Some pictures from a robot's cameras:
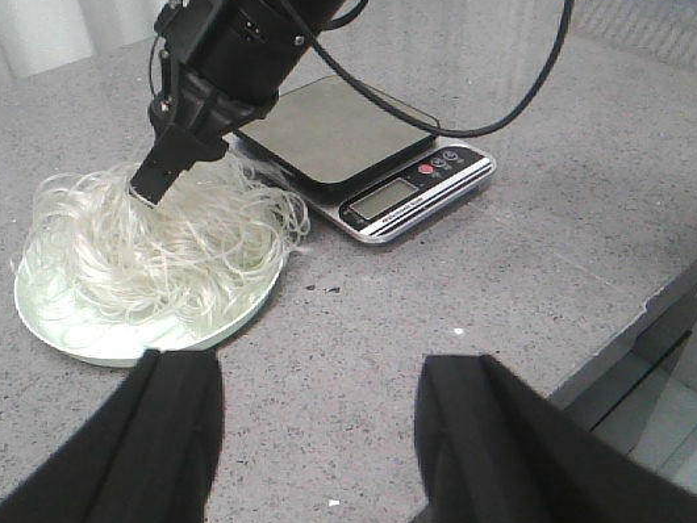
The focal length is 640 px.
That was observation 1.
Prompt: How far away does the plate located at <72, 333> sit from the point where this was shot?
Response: About 403 millimeters.

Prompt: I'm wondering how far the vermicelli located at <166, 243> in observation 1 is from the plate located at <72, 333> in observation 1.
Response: About 83 millimeters.

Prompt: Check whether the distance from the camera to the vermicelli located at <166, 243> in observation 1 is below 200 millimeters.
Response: No.

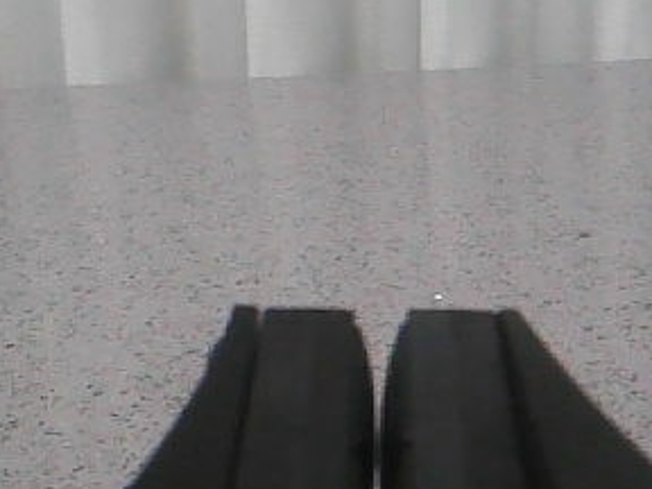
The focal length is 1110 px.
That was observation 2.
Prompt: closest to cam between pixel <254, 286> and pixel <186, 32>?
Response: Pixel <254, 286>.

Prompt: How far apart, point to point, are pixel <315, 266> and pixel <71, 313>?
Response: About 98 millimeters.

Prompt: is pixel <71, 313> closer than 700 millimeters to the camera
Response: Yes.

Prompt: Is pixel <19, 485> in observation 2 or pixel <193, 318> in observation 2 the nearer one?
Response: Pixel <19, 485> in observation 2.

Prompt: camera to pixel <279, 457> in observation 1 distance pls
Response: About 351 millimeters.

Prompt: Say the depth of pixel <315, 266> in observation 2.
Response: About 463 millimeters.

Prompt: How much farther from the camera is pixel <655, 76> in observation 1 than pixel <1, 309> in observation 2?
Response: 220 millimeters.

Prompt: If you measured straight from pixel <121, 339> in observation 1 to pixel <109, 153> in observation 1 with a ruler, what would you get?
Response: About 252 millimeters.

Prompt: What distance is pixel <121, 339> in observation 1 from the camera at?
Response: About 397 millimeters.

